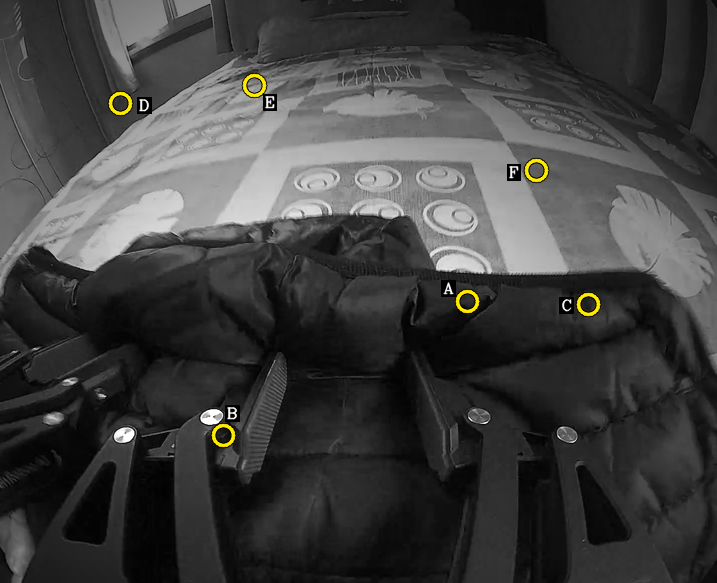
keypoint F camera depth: 22 cm
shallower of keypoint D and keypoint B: keypoint B
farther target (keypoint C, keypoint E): keypoint E
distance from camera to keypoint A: 11 cm
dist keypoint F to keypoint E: 63 cm
